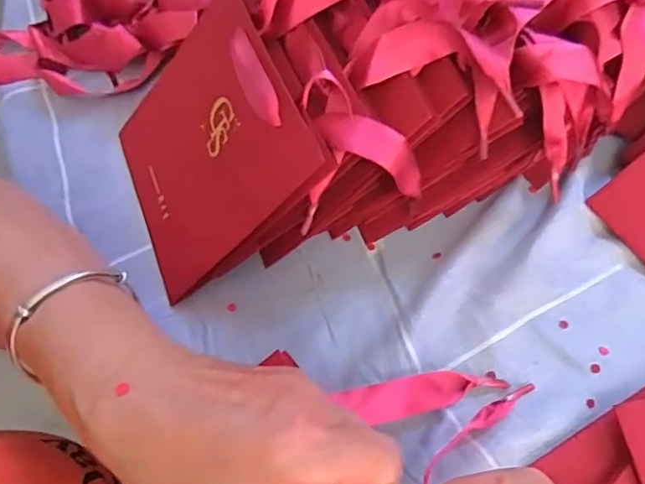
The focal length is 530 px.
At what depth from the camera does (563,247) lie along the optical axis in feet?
1.054

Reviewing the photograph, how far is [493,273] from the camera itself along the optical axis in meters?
0.317

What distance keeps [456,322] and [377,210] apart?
8.3 cm

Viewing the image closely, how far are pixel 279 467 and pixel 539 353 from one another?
0.603ft

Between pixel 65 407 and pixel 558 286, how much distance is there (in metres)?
0.267

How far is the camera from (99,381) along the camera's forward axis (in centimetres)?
20.5

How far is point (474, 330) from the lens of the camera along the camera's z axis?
30.2 centimetres

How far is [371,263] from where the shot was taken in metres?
0.329

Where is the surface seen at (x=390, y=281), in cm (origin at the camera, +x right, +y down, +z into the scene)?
(4.2, 2.4, 32.1)

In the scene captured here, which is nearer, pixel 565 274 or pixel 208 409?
pixel 208 409

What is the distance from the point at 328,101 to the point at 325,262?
3.90 inches

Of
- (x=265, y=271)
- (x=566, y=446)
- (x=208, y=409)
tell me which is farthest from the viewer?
(x=265, y=271)

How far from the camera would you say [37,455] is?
0.243m

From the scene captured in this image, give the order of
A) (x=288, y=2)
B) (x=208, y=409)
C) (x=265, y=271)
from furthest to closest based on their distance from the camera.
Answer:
(x=265, y=271), (x=288, y=2), (x=208, y=409)

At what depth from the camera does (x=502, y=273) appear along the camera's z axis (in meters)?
0.316

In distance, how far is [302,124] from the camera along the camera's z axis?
27.2cm

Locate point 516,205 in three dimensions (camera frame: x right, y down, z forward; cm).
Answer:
(12.2, -2.2, 33.3)

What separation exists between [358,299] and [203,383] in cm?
13.3

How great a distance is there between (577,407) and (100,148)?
13.95 inches

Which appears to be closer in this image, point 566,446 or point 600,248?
point 566,446

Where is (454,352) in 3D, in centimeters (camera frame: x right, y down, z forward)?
(7.6, 6.4, 29.8)

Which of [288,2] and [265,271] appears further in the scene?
[265,271]

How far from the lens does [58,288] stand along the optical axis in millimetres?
242
